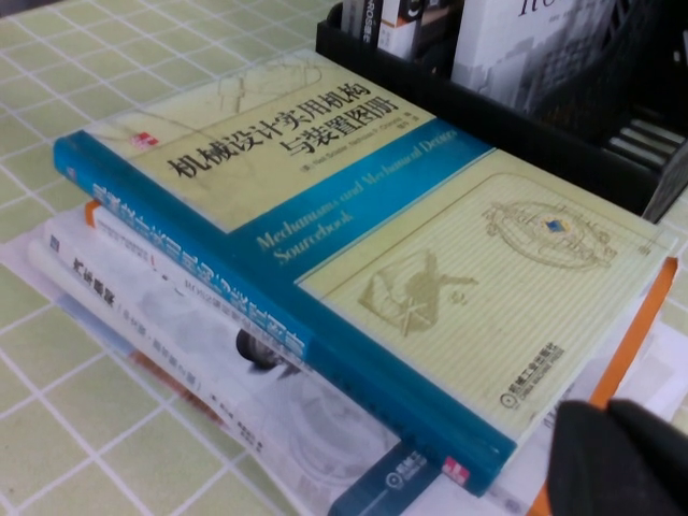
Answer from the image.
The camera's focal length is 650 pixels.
Q: Roughly how much farther back than the spot at (344, 357) is the book at (355, 247)? Tell me briefly.
A: Depth-wise, the book at (355, 247) exceeds the spot at (344, 357) by 4.4 centimeters.
Q: depth of the spot at (498, 490)
Tell me briefly.
A: The range from the camera to the spot at (498, 490) is 24.1 centimeters.
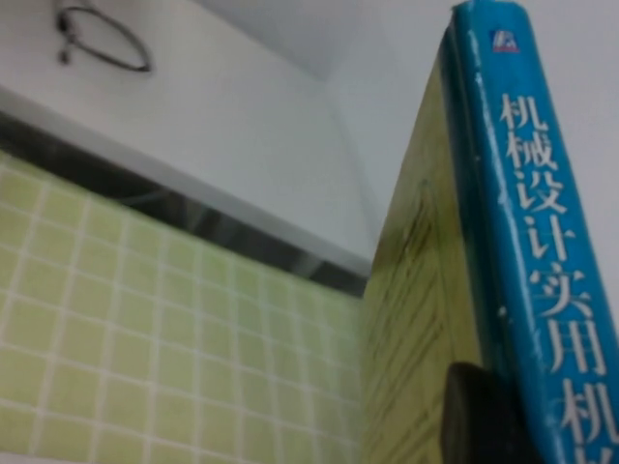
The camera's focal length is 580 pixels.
Q: depth of the spot at (476, 408)
Tell me briefly.
A: The range from the camera to the spot at (476, 408) is 9.1 centimeters.
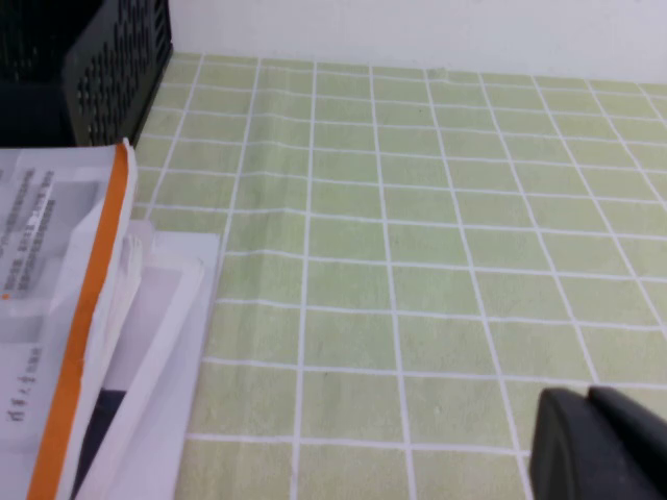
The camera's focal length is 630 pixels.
Q: depth of the holder at (94, 63)
Tell me briefly.
A: The range from the camera to the holder at (94, 63) is 32.7 centimeters.
